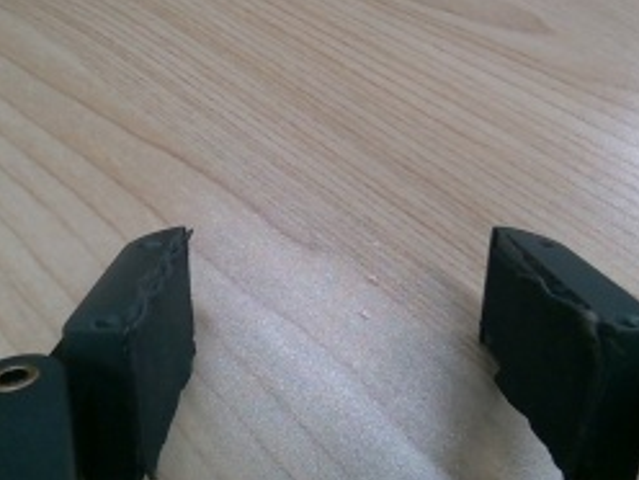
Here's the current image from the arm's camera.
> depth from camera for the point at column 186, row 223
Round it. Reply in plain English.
Maybe 12 cm.
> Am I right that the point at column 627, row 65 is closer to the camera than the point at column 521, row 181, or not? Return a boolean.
False
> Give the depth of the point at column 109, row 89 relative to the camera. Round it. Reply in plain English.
It's about 14 cm away.
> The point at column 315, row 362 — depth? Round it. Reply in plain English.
I'd estimate 11 cm.
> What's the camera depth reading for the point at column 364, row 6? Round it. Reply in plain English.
I'd say 16 cm.
